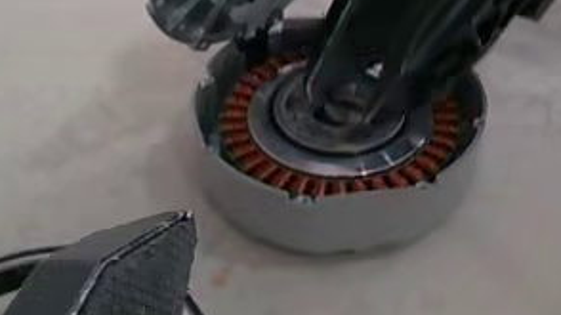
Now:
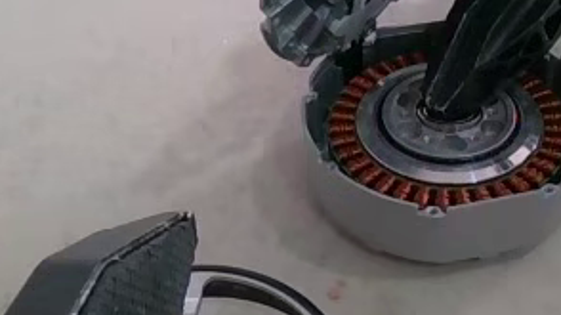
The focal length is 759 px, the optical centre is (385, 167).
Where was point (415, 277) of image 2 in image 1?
[299, 265]
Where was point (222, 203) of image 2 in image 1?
[116, 185]
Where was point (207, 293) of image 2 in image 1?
hidden
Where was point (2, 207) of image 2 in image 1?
out of view
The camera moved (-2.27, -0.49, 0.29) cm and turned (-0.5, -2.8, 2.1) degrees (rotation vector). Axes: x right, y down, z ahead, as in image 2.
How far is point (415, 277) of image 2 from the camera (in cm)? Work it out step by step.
Match in image 1: (299, 265)
Lens distortion: small
Without the rotation = (299, 265) rotated by (0.5, 2.8, -2.1) degrees = (340, 260)
Disparity in x = 340 − 415 = -75 px
Pixels from centre = 340 − 385 = -45 px
Depth = (focal length × move right − pixels from centre × move ahead) ÷ disparity = (759 × (-2.27) − (-45) × 0.29) ÷ (-75) = (-1722.93 − (-13.05)) ÷ (-75) = -1709.88 ÷ (-75) = 22.8 cm
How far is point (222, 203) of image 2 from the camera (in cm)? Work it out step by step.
Match in image 1: (116, 185)
Lens distortion: small
Without the rotation = (116, 185) rotated by (0.5, 2.8, -2.1) degrees = (158, 187)
Disparity in x = 158 − 222 = -64 px
Pixels from centre = 158 − 385 = -227 px
Depth = (focal length × move right − pixels from centre × move ahead) ÷ disparity = (759 × (-2.27) − (-227) × 0.29) ÷ (-64) = (-1722.93 − (-65.83)) ÷ (-64) = -1657.1 ÷ (-64) = 25.9 cm
